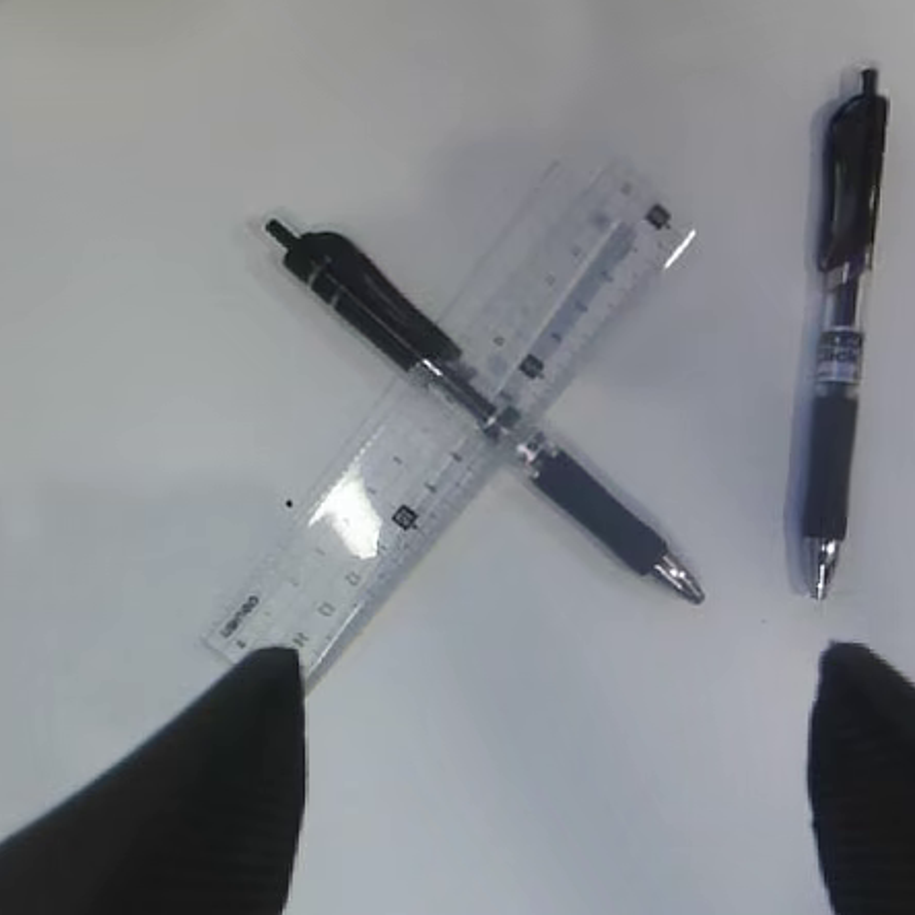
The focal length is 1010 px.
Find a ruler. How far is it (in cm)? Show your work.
Location: (569, 262)
Opposite edges: (393, 387), (495, 467)
Apparent size = √((495 - 393)² + (467 - 387)²) = 130 px
Physical size ≈ 3.4 cm
Depth = focal length × physical size / apparent size = 1010 × 3.4 / 130 = 26.4 cm
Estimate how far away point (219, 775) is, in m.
0.091
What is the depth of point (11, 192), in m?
0.257
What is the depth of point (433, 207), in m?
0.270
